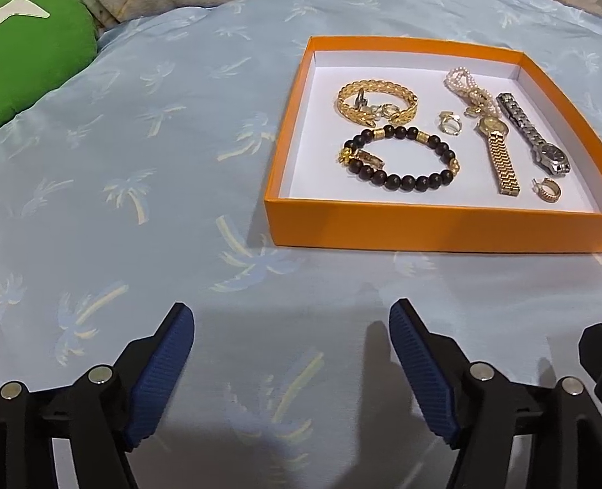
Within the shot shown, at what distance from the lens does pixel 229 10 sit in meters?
0.369

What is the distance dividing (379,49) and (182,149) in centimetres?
19.0

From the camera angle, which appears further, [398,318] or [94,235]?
[94,235]

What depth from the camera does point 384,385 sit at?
11.8cm

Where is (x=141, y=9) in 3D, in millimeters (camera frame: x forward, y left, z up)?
(403, 256, 373)

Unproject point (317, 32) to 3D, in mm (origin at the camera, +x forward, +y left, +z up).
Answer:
(320, -20, 231)

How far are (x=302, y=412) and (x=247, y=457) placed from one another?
2.7cm

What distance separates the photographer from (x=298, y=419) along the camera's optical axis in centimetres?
11.3

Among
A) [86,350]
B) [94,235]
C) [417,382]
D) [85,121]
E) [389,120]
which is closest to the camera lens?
[417,382]

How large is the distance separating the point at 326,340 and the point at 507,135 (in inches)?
7.62

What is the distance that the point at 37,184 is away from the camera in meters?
0.218

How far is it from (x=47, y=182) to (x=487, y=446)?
0.308m

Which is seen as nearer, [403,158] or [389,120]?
[403,158]

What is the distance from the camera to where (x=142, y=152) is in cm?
22.4

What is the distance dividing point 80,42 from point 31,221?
36.8 centimetres

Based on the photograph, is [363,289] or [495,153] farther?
[495,153]

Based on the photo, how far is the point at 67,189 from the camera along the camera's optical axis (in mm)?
208

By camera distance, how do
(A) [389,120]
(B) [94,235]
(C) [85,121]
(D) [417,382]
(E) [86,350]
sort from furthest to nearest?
(C) [85,121]
(A) [389,120]
(B) [94,235]
(E) [86,350]
(D) [417,382]

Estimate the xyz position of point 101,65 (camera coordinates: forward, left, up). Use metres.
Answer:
(0.338, 0.259, 0.226)

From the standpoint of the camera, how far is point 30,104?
336 millimetres

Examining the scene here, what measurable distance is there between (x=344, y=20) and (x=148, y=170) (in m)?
0.279

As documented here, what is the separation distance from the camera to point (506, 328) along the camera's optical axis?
0.407 ft

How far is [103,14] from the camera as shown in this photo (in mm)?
402
